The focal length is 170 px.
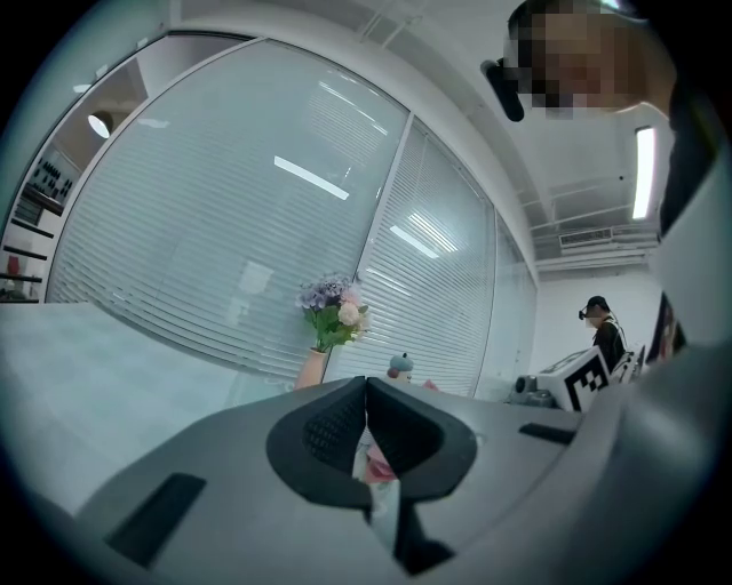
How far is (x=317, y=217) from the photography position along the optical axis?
521 millimetres

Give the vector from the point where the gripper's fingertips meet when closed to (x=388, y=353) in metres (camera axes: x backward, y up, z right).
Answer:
(-0.537, -0.185, 0.078)

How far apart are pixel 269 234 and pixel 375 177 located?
0.489 meters

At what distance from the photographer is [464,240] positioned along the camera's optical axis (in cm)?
98.0

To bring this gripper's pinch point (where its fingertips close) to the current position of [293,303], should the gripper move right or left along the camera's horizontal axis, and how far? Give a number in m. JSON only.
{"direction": "left", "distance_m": 0.219}

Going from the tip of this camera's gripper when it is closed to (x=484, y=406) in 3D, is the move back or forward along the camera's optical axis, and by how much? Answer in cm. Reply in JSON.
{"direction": "back", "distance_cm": 5.4}

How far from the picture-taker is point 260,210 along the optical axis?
0.435 meters

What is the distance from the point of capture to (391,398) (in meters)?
0.086

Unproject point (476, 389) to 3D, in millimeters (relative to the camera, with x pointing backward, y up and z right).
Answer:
(-1009, -686, 781)

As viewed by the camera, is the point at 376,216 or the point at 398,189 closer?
the point at 376,216

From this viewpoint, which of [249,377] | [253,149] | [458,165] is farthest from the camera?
[458,165]

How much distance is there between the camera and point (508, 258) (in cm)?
143.4

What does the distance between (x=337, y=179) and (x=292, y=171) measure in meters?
0.164

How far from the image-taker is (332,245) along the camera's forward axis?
54.4 cm

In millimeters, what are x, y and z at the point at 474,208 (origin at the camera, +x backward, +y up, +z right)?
(-1113, 643, 821)

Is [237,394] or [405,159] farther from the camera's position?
[405,159]

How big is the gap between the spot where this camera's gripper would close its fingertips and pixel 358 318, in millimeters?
268

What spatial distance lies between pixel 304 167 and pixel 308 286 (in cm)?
43.4

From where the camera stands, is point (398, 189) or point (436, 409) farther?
point (398, 189)

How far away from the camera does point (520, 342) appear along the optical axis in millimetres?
1605

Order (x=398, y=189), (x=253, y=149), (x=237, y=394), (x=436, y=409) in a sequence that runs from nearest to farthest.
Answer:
(x=436, y=409)
(x=237, y=394)
(x=253, y=149)
(x=398, y=189)

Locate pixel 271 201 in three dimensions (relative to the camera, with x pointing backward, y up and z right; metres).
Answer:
(-0.451, 0.278, -0.287)

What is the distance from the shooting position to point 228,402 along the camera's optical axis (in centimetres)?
24.0

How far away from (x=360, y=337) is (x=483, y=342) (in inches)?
43.90

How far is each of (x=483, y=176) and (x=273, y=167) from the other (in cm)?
176.5

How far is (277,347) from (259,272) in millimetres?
220

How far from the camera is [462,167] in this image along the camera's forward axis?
1094 millimetres
